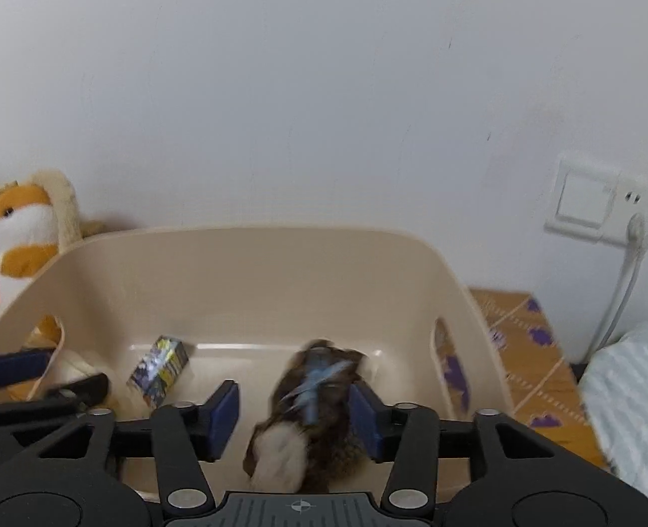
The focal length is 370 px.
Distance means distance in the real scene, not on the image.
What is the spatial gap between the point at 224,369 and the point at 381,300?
0.147m

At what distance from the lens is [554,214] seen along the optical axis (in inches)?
14.54

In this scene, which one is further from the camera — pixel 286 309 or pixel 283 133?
pixel 283 133

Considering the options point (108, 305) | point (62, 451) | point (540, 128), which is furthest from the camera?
point (540, 128)

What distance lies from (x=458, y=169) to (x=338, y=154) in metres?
0.123

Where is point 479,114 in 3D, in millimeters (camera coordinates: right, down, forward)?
(155, -150, 330)

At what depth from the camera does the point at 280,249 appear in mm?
287

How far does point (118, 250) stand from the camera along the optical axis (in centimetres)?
27.9

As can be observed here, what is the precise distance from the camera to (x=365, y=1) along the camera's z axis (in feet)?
0.936

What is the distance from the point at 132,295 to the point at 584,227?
0.489 meters

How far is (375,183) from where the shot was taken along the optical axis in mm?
381

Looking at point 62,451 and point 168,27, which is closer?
point 62,451

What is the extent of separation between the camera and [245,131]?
0.362 m

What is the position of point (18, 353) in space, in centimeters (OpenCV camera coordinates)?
(-19.5, 5.2, 17.7)

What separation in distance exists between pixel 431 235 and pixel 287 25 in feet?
0.868

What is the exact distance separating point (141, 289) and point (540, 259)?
43.3cm

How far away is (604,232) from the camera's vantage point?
0.366 meters

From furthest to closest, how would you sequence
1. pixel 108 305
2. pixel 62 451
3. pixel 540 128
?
pixel 540 128, pixel 108 305, pixel 62 451

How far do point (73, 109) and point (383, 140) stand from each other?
0.357 m

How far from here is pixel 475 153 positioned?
0.351 m

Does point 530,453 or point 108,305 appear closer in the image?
point 530,453

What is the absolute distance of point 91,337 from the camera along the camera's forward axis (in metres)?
0.282

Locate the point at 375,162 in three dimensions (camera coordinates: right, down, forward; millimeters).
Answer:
(52, -102, 369)
